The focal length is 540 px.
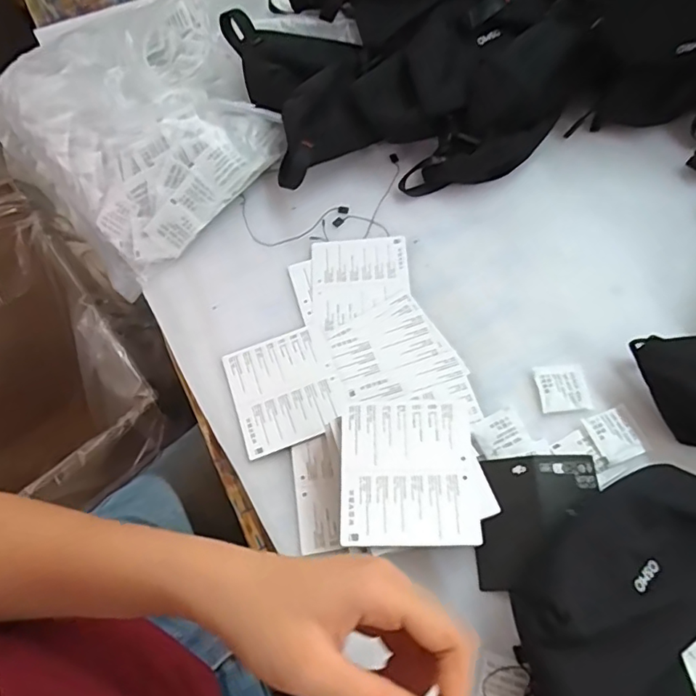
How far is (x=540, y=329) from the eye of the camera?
47.3 cm

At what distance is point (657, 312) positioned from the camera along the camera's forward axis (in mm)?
477

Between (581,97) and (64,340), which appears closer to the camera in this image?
(581,97)

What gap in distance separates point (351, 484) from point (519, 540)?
0.418 ft

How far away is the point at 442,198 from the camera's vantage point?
1.824 feet

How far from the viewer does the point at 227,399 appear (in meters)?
0.463

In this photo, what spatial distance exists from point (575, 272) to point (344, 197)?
238mm

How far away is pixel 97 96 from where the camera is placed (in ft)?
1.821

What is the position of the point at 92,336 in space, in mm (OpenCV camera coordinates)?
(-352, -16, 744)

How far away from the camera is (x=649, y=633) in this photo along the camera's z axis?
31.9 centimetres

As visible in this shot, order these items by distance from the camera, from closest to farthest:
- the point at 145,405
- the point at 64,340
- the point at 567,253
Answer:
the point at 567,253
the point at 145,405
the point at 64,340

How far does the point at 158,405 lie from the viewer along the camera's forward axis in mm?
658

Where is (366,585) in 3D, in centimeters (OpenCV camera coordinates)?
(0.8, 10.2, 23.3)

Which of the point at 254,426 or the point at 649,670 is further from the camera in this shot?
the point at 254,426

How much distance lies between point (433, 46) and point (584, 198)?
0.703 feet

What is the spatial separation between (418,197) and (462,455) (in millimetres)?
294

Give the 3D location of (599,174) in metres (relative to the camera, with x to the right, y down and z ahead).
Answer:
(0.258, -0.178, 0.555)

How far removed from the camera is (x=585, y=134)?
1.889 ft

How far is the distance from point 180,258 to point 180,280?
2.5cm

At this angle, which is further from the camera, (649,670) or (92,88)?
(92,88)

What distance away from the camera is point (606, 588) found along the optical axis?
32.2cm

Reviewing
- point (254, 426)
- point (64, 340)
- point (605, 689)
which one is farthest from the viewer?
point (64, 340)

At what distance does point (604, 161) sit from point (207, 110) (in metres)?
0.412
